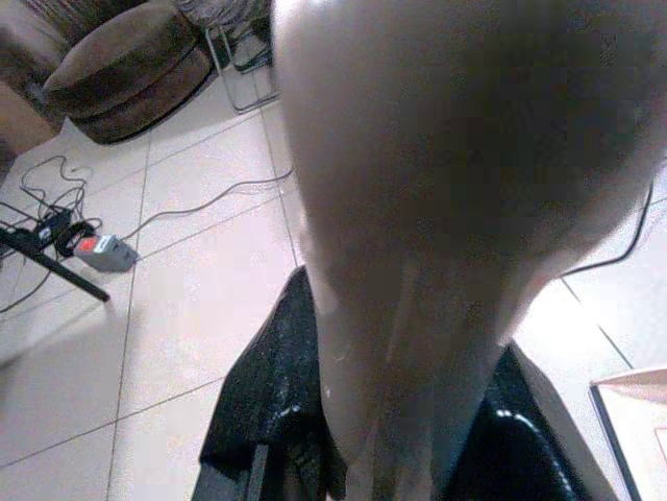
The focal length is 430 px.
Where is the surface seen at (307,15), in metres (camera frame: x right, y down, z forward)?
(-0.003, -0.028, 0.050)

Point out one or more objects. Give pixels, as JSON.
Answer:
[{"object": "brown pouf", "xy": [126, 68]}]

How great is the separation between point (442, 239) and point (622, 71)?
0.030 meters

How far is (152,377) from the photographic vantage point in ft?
3.440

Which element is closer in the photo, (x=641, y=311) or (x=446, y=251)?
(x=446, y=251)

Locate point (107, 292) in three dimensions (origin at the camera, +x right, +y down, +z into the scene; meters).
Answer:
(-0.712, 0.136, 1.304)

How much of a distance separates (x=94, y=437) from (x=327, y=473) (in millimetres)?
1184

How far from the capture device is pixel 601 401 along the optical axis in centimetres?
70.5

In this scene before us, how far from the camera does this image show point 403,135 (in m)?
0.053

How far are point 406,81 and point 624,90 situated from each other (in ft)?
0.088

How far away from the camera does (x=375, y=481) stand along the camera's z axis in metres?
0.062

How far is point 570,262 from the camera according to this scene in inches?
2.38

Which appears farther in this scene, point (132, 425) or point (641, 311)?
point (132, 425)

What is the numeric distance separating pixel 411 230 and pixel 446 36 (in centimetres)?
2.4

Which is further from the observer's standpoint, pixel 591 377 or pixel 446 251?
pixel 591 377

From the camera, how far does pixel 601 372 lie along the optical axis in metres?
0.730

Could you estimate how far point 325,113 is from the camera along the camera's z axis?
0.054m

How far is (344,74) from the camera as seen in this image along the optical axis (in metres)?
0.053
